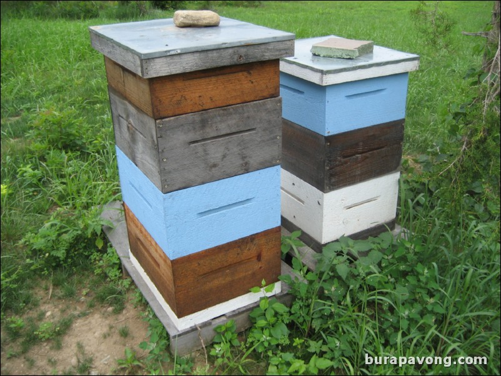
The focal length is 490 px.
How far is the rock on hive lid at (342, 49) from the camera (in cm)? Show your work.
Edges: (311, 45), (372, 51)
Real span ≈ 30.1 cm
Apparent span = √((372 - 311)² + (51 - 45)²) = 61 px
Depth = focal length × real span / apparent span = 490 × 30.1 / 61 = 241.8 cm
